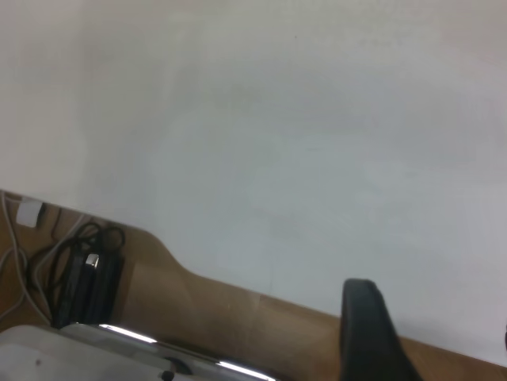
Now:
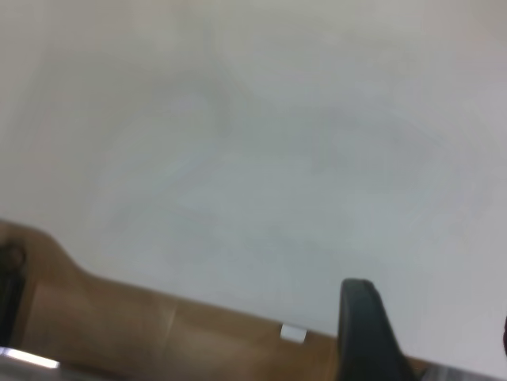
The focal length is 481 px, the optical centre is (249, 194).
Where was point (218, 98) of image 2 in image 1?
[312, 99]
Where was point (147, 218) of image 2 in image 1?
[244, 221]
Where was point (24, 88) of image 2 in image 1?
[130, 96]
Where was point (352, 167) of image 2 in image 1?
[457, 169]
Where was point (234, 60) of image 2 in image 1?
[330, 60]
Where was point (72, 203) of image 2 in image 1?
[174, 206]
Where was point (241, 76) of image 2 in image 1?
[336, 76]
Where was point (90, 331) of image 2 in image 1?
[183, 309]
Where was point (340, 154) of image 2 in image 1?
[443, 156]
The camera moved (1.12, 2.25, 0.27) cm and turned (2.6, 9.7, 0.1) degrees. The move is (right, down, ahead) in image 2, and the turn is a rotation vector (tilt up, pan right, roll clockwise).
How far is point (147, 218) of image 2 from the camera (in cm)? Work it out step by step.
In image 1: (244, 221)
Lens distortion: small
With the camera's turn undone = (244, 221) rotated by (-2.6, -9.7, -0.1) degrees = (162, 244)
Disparity in y = 244 - 218 = 26 px
Pixels from centre = 244 - 194 = 50 px
Depth = (focal length · move down - pixels from centre · move ahead) / disparity = (481 · 2.25 - 50 · 0.27) / 26 = (1082.25 - 13.5) / 26 = 1068.75 / 26 = 41.1 cm
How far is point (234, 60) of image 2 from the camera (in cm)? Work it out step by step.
In image 1: (330, 60)
Lens distortion: small
With the camera's turn undone = (330, 60) rotated by (-2.6, -9.7, -0.1) degrees = (247, 85)
Disparity in y = 85 - 60 = 25 px
Pixels from centre = 85 - 194 = -109 px
Depth = (focal length · move down - pixels from centre · move ahead) / disparity = (481 · 2.25 - (-109) · 0.27) / 25 = (1082.25 - (-29.43)) / 25 = 1111.68 / 25 = 44.5 cm
